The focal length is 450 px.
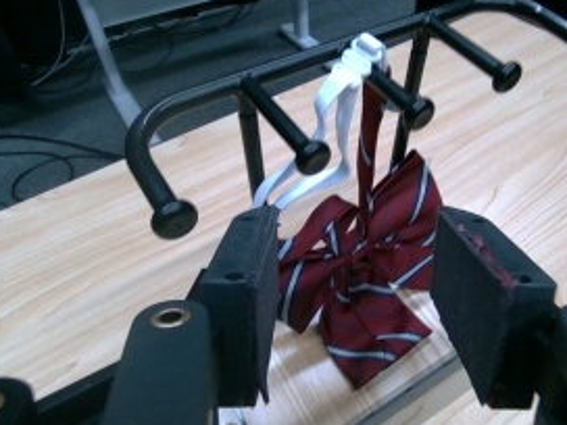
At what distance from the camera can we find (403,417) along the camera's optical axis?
264 mm

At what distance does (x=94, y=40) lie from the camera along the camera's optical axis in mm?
1477

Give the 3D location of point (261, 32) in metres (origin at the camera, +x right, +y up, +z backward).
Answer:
(-0.090, 0.763, -1.933)

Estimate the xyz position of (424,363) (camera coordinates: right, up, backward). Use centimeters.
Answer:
(8.8, -9.4, -27.6)

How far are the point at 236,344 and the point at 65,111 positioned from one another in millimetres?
1760

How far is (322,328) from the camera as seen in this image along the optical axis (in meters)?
0.287

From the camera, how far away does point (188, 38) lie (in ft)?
6.325

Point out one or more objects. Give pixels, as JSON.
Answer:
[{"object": "bow tie", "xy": [367, 271]}]

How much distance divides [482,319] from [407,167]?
191mm

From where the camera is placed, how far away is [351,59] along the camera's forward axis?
0.174 m

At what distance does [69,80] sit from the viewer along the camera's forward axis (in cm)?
176.1

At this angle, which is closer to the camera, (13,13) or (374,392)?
(374,392)

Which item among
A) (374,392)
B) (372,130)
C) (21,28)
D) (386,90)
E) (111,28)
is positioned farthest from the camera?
(111,28)

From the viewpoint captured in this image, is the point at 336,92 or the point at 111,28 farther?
the point at 111,28

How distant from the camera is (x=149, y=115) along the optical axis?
0.513ft

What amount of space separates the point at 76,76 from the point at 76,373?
68.30 inches

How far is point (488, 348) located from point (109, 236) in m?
0.348

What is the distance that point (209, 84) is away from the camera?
16.7cm
